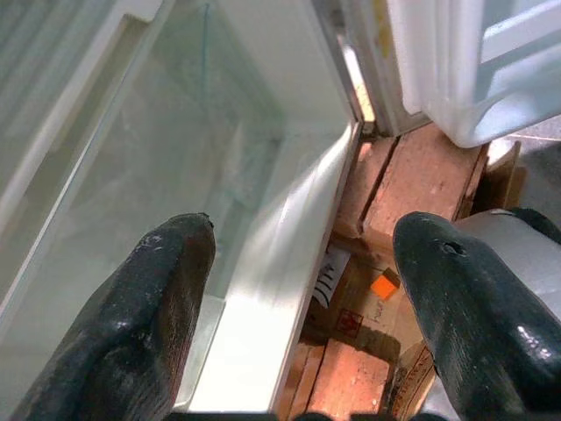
In this image, the depth of the spot at pixel <180, 364> is roughly 78 mm.
Between the spot at pixel <301, 368> and the spot at pixel <264, 285>, the more distant from the lens is the spot at pixel <301, 368>.
The spot at pixel <264, 285> and the spot at pixel <415, 303> sit about 307 mm from each other.
The distance between the camera and the spot at pixel <437, 343> comes out to 81 mm.
The segment joining the spot at pixel <180, 364> and the spot at pixel <301, 368> has a length of 410 mm.
